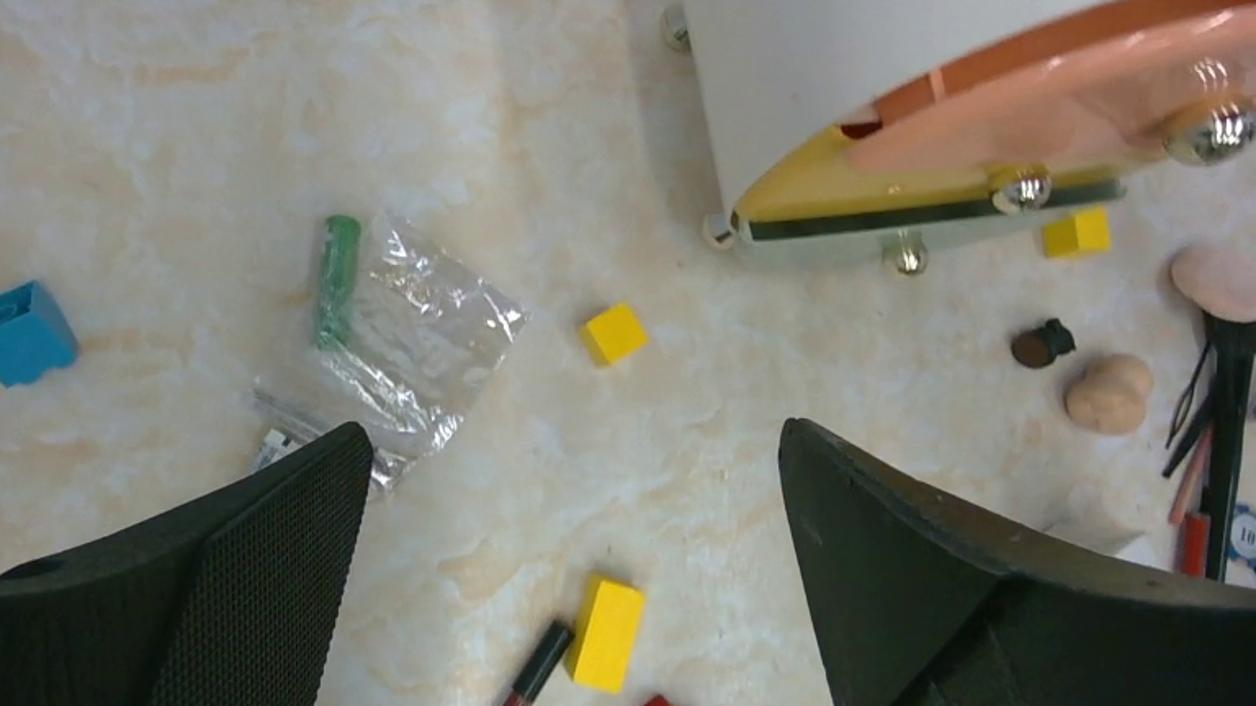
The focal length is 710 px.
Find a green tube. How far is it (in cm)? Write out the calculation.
Pixel: (344, 229)
Edge pixels: (328, 351), (345, 216)
Span in the image = sqrt((345 - 328)^2 + (351 - 216)^2) = 136 px
True span ≈ 6.9 cm
Distance = focal length * true span / span in the image = 710 * 6.9 / 136 = 36.0 cm
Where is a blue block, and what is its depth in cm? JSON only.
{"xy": [15, 332], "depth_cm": 30.9}
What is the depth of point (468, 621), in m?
0.357
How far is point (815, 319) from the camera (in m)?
0.420
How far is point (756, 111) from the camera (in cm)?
26.9
